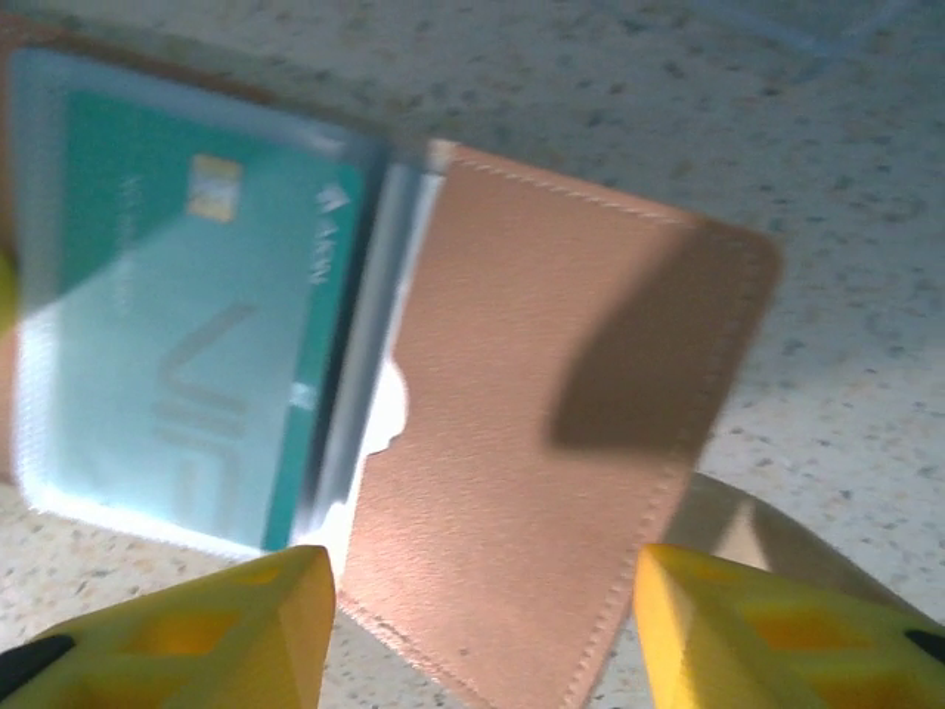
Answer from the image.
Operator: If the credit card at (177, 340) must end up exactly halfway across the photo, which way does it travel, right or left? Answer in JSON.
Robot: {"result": "right"}
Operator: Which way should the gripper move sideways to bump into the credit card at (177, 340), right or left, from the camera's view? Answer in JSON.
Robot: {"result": "left"}
